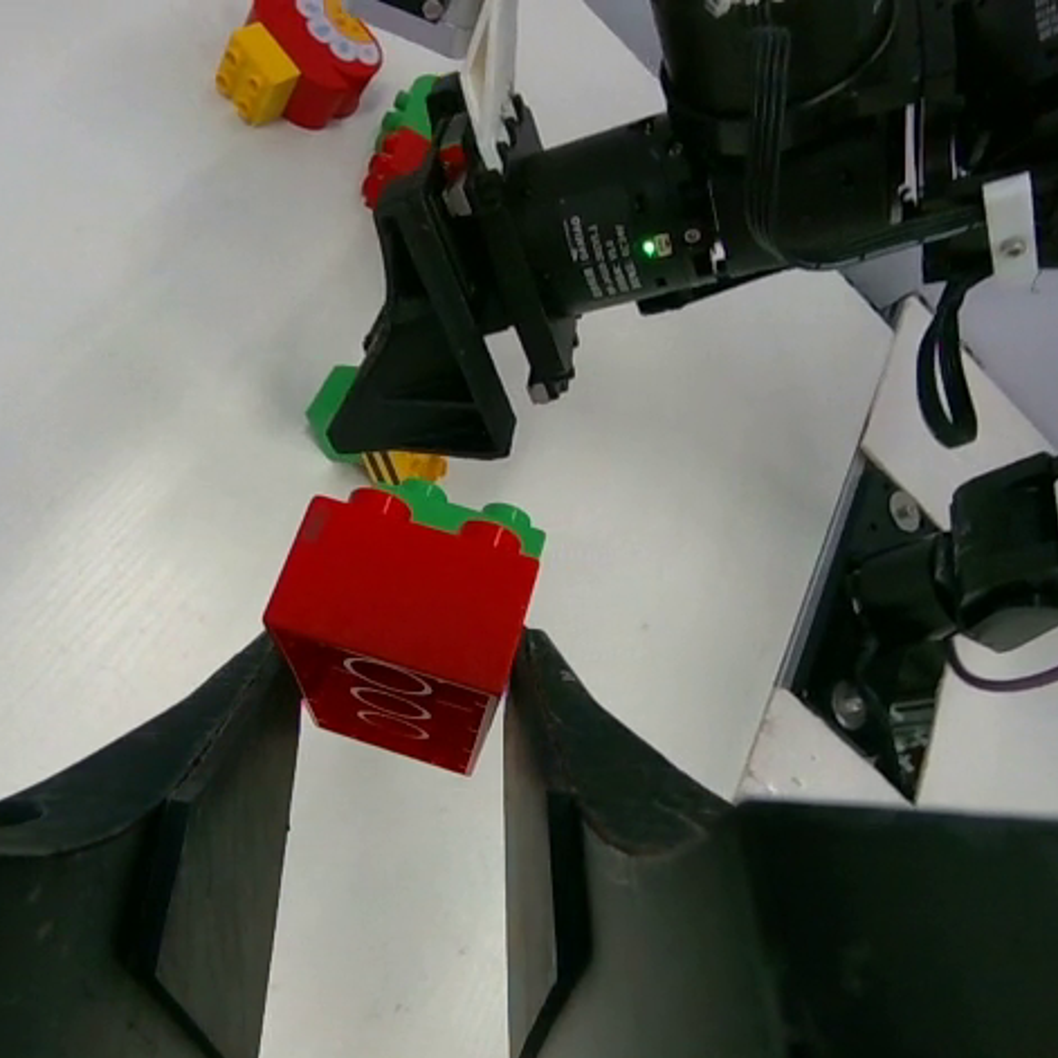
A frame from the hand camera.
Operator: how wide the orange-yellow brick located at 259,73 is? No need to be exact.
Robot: about 4 centimeters
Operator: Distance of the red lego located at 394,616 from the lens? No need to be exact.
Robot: about 11 centimeters
